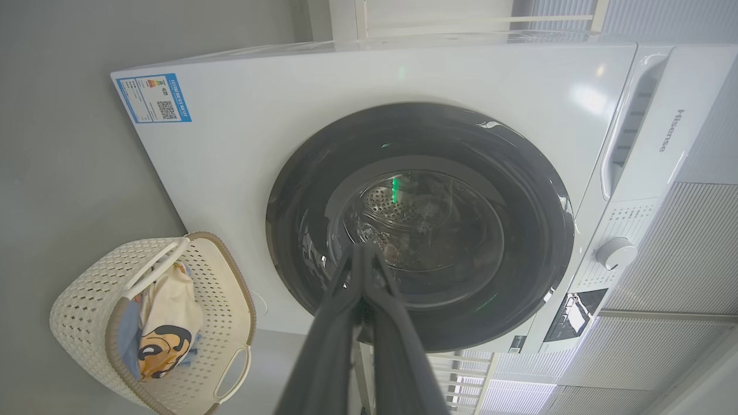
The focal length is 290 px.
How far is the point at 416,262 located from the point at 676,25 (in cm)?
116.7

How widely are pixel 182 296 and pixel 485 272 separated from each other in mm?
495

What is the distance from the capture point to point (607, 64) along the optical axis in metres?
0.295

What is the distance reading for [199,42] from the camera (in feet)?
1.843

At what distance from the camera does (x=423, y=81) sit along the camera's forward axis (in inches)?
13.14

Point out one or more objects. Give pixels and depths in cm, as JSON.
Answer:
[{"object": "knob", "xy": [616, 254], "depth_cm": 41.5}]

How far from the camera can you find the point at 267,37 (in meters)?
0.774

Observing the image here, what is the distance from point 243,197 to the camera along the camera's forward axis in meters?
0.467

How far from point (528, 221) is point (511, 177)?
0.078 metres

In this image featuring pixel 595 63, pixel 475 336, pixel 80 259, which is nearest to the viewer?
pixel 595 63

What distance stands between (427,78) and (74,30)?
46.0 cm

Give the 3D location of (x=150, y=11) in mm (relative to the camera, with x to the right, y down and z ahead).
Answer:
(-363, -326, 452)

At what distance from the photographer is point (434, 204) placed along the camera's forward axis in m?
0.481

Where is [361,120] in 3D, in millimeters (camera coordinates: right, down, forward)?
(-9, -104, 343)

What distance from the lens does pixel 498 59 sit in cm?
30.9

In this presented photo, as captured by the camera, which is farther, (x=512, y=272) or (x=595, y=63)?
(x=512, y=272)

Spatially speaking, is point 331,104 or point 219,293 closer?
point 331,104

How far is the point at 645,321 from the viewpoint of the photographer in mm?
1543
